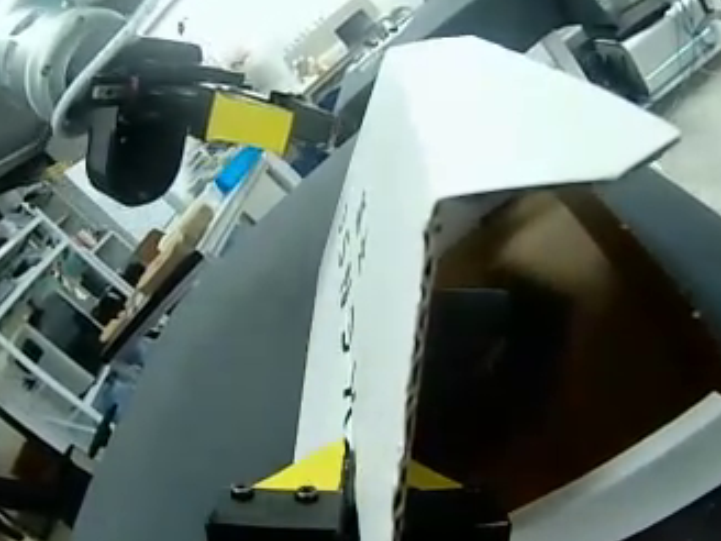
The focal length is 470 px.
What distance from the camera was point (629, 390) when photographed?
135 mm

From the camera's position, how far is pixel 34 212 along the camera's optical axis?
2.960 meters

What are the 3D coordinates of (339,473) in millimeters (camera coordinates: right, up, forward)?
(-4, -43, 92)

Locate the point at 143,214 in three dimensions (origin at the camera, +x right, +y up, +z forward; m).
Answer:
(-2.022, 0.534, 3.989)

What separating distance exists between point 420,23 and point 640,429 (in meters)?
1.472

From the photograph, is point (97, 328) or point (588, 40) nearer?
point (588, 40)

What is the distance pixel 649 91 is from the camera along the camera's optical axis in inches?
51.24

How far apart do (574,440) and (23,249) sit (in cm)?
380.7

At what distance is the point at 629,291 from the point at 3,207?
4071mm

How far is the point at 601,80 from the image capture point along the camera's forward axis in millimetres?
1491

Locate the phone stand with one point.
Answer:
[469, 366]

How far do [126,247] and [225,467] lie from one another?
385.3 centimetres

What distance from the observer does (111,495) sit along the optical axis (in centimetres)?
44.5

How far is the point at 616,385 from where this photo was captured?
0.140 m

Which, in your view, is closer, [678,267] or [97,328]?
[678,267]

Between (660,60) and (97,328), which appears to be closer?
(660,60)

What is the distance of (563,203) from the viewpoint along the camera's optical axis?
0.232 m

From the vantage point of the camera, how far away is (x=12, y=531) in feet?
10.142
